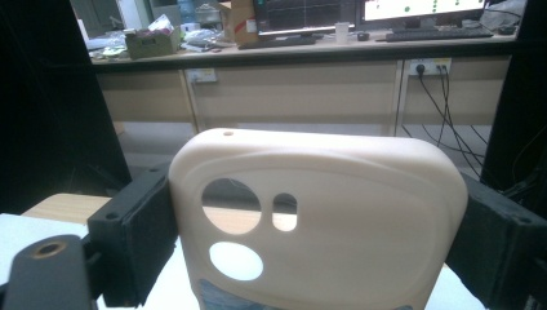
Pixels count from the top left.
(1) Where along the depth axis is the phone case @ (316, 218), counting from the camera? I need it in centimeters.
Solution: Depth: 7.8 cm.
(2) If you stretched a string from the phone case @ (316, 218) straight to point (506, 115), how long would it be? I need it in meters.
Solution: I get 1.333 m.
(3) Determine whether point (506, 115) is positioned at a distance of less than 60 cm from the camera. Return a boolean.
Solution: False
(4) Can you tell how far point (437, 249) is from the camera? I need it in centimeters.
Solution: The camera is 7.5 cm from point (437, 249).
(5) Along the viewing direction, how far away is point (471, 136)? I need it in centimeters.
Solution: Estimated at 168.5 cm.
